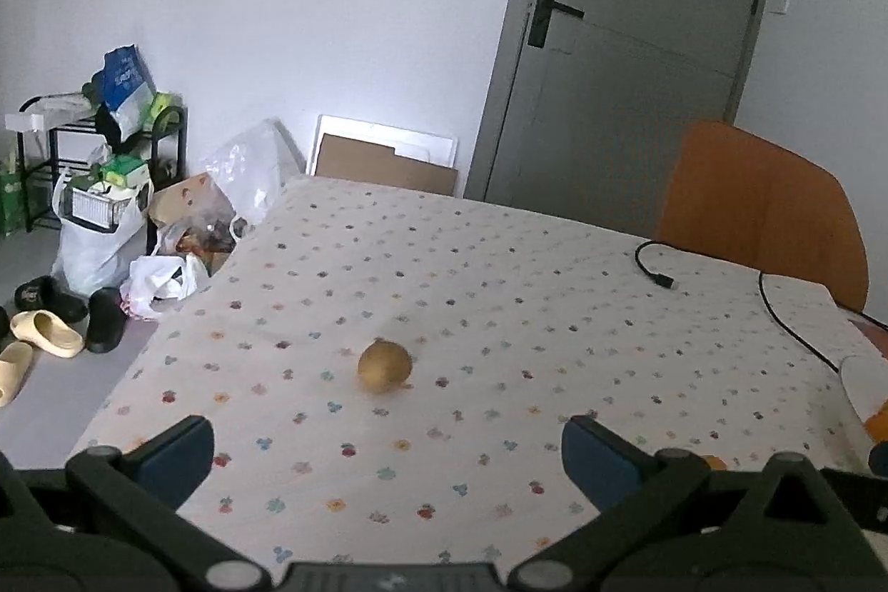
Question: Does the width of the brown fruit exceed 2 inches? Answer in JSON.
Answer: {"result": false}

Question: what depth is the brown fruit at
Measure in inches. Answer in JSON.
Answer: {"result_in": 10}

